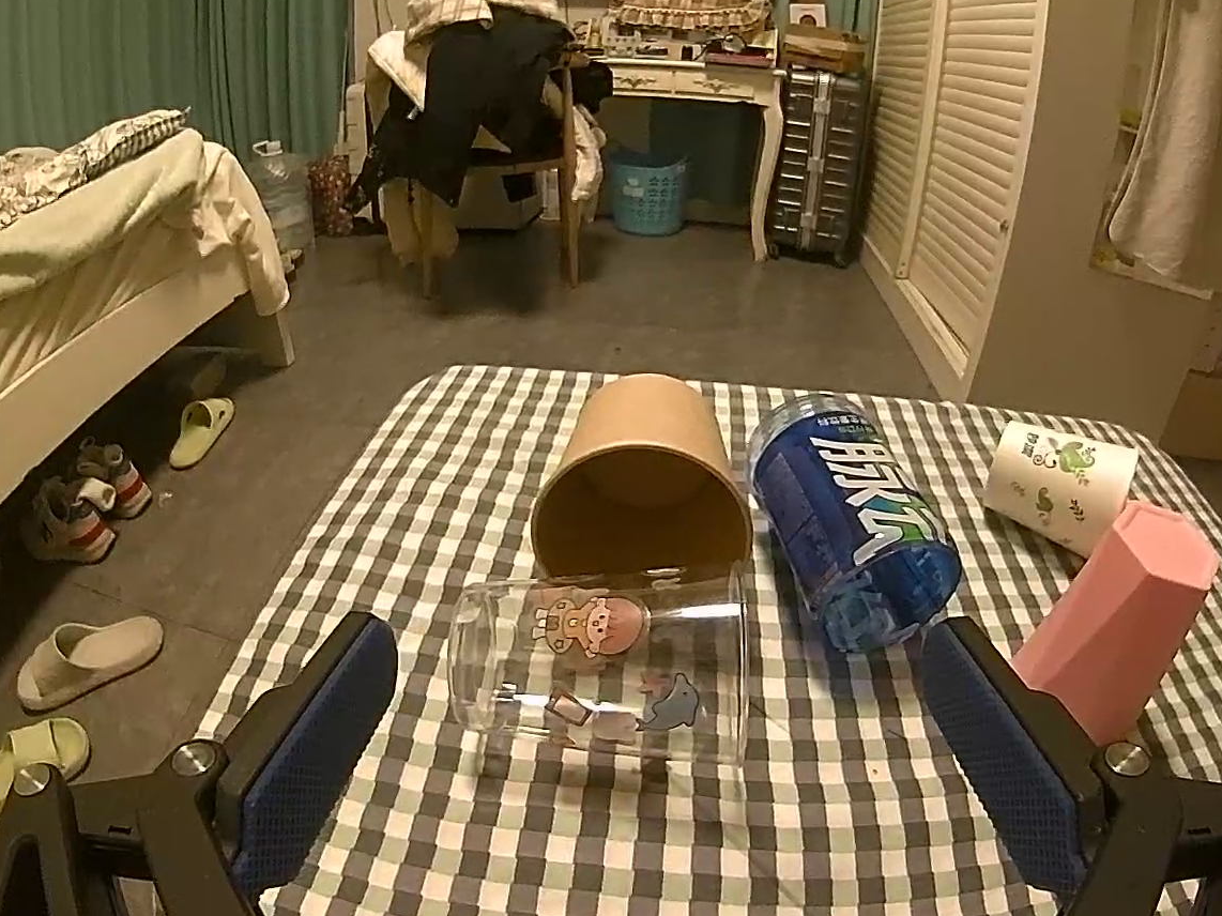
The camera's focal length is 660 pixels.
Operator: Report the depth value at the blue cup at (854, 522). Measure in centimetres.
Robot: 25 centimetres
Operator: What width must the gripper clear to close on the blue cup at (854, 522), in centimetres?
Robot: 6 centimetres
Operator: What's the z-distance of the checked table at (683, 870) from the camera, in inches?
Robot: 7 inches
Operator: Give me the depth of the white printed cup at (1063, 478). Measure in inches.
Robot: 12 inches
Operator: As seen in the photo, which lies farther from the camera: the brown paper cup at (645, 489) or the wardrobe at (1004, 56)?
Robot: The wardrobe
